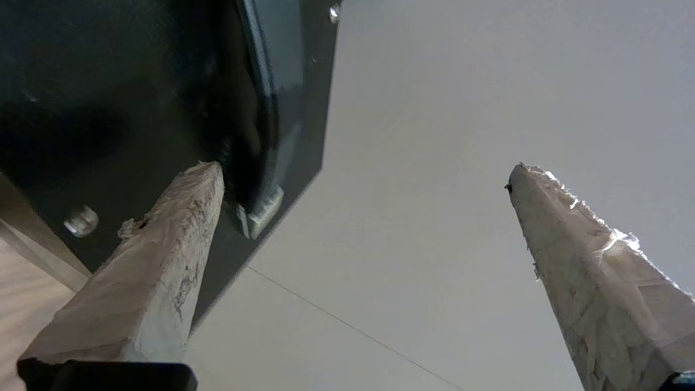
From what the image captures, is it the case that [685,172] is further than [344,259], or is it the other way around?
[344,259]

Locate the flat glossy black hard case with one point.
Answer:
(133, 76)

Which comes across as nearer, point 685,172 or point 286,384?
point 685,172

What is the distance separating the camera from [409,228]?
44.8 cm

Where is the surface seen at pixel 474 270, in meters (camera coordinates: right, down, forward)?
(0.141, 0.084, 0.431)

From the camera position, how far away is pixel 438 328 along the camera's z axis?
45.2 cm

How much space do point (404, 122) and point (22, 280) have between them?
0.375 metres

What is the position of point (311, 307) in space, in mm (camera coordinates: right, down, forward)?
(-47, 147, 500)

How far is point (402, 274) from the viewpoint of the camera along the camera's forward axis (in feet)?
1.501

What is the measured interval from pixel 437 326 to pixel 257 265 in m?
0.245

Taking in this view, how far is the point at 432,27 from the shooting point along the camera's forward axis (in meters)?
0.413

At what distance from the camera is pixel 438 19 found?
0.410 metres

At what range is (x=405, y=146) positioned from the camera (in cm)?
43.7

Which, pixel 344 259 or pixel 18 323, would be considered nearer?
pixel 18 323

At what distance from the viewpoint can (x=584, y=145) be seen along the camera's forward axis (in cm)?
38.4

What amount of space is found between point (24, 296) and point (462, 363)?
0.433m

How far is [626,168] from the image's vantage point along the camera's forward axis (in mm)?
375

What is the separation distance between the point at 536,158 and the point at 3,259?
464 mm
